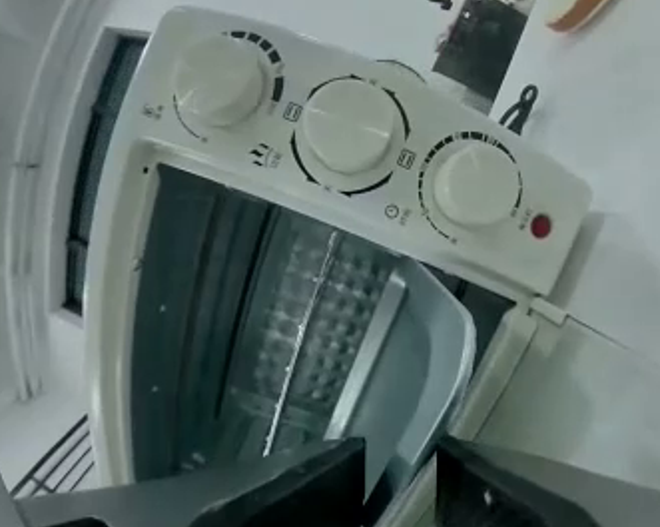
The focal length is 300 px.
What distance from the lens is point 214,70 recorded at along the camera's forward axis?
12.5cm

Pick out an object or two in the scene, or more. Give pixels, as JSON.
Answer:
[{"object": "wire rack", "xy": [300, 336]}]

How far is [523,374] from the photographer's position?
144 mm

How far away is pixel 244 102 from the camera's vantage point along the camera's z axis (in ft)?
0.421

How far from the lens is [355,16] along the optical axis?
7.934 ft

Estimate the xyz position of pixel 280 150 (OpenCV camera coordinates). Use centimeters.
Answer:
(-2.3, -5.0, 13.5)

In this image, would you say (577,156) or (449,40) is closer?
(577,156)

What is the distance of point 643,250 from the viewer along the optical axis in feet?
0.317

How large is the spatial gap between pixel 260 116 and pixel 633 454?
20.8cm

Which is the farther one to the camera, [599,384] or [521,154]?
[521,154]

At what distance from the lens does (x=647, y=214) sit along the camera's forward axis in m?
0.100

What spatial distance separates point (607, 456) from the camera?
0.073 metres

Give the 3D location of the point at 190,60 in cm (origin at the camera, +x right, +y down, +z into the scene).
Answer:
(-6.7, -9.2, 12.7)

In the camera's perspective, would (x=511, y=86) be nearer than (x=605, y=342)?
No

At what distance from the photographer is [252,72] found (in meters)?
0.124

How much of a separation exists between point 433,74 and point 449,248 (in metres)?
2.945

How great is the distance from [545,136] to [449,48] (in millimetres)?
2275

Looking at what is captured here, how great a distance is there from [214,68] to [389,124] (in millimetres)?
82
